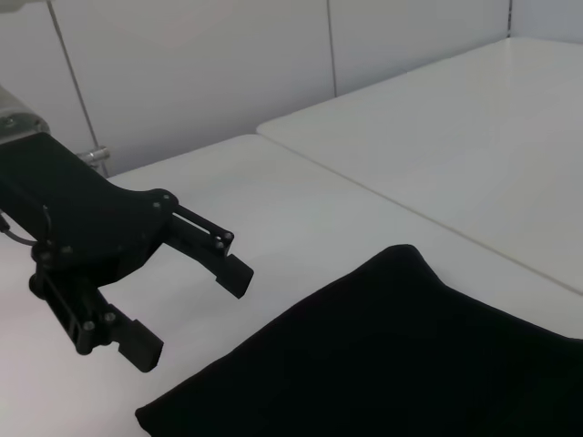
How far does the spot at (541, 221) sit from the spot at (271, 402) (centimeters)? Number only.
30.2
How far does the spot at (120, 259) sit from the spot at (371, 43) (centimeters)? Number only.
71.9
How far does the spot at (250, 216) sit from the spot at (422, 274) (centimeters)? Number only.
20.9
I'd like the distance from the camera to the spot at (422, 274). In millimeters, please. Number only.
445
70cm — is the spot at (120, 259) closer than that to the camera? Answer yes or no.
yes
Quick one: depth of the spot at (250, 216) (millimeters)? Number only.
583
